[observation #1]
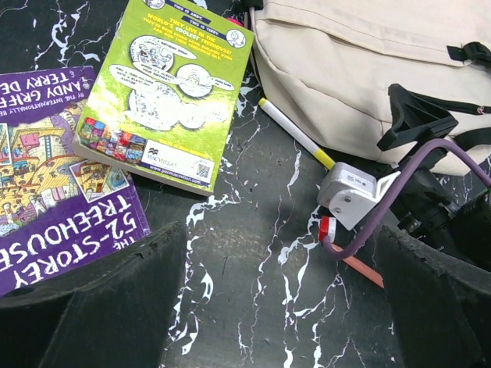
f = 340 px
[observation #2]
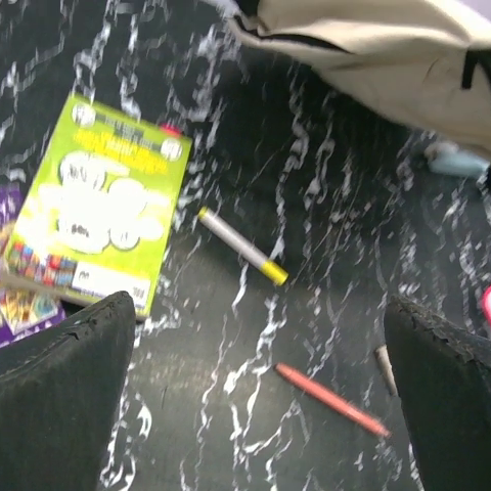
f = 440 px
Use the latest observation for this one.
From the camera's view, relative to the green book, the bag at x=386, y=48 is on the right.
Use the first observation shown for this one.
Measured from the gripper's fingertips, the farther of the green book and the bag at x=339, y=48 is the bag.
